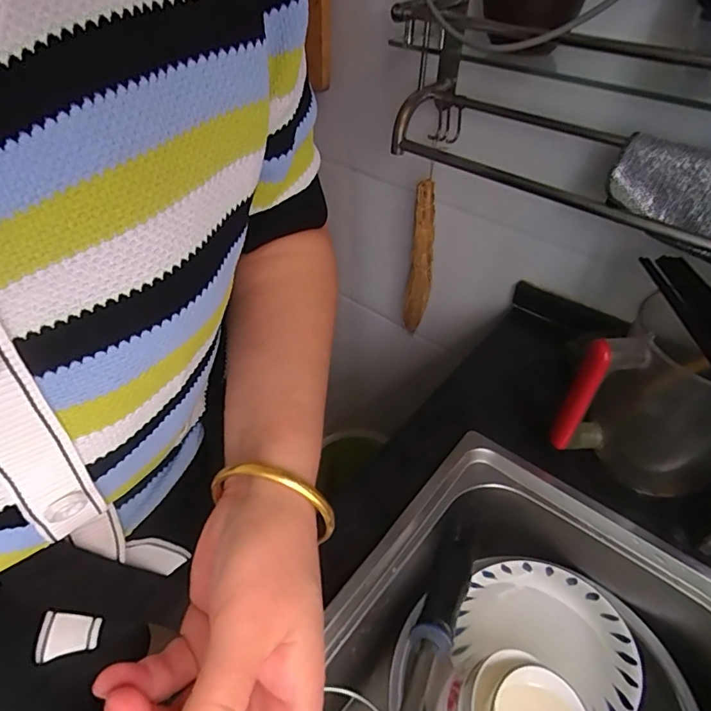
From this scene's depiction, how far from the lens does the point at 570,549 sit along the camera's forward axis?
0.559 meters

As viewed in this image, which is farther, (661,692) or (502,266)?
(502,266)

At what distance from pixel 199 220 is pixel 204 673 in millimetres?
175

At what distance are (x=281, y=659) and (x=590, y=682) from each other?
49.3cm

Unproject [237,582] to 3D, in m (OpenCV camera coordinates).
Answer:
(-0.047, 0.091, 0.195)

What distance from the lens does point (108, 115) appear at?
6.61 inches

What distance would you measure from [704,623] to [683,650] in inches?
1.67

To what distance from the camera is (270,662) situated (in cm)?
19.5

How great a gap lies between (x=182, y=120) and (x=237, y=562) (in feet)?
0.578

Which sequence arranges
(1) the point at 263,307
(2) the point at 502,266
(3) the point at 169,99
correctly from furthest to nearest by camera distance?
(2) the point at 502,266 → (1) the point at 263,307 → (3) the point at 169,99

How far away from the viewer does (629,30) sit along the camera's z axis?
0.497m

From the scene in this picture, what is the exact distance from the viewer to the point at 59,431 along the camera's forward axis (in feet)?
0.666

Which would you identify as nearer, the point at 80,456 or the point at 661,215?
the point at 80,456

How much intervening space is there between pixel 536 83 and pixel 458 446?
1.383ft

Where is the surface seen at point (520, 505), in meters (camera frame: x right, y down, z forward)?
(0.193, 0.176, 0.571)

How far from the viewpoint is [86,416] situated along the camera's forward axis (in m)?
0.206

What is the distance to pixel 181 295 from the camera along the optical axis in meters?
0.202

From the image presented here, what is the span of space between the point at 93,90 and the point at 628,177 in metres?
0.535

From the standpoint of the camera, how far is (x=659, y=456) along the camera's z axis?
0.558 meters

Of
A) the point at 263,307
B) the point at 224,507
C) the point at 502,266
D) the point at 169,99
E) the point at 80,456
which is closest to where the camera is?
the point at 169,99

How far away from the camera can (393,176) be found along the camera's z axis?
75.5cm

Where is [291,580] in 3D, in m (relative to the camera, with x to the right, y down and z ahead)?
(-0.027, 0.093, 0.202)

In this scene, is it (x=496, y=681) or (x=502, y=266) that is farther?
(x=502, y=266)
